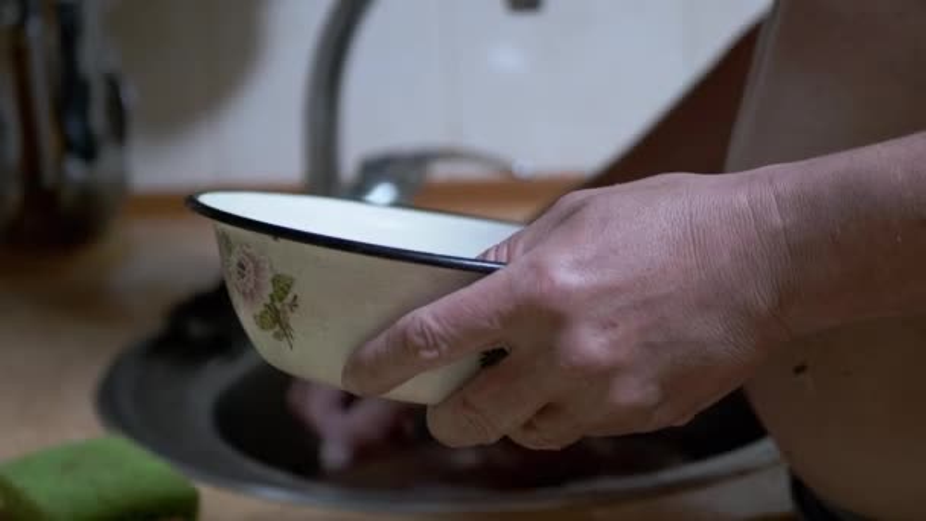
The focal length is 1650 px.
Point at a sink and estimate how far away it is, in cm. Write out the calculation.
Location: (280, 462)
Edge pixels: (98, 398), (774, 462)
Size in the image = √((774 - 98)² + (462 - 398)²) = 679 px
Actual size ≈ 45.4 cm
Distance from the camera = focal length × actual size / size in the image = 1650 × 45.4 / 679 = 110.3 cm
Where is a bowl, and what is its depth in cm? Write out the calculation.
Location: (343, 276)
Edge pixels: (221, 261), (498, 267)
Size in the image = √((498 - 221)² + (267 - 261)²) = 277 px
Actual size ≈ 11.6 cm
Distance from the camera = focal length × actual size / size in the image = 1650 × 11.6 / 277 = 69.1 cm
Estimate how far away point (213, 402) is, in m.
1.120
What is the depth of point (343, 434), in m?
1.114
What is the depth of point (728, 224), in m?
0.641
